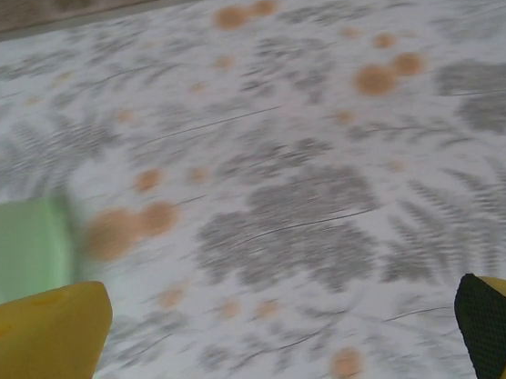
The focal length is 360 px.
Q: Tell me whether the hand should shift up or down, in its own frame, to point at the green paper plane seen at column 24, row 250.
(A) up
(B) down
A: (B) down
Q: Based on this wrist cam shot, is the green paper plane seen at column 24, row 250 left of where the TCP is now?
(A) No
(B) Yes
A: (B) Yes
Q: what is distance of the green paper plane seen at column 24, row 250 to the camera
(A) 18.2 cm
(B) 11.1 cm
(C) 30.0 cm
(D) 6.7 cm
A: (C) 30.0 cm
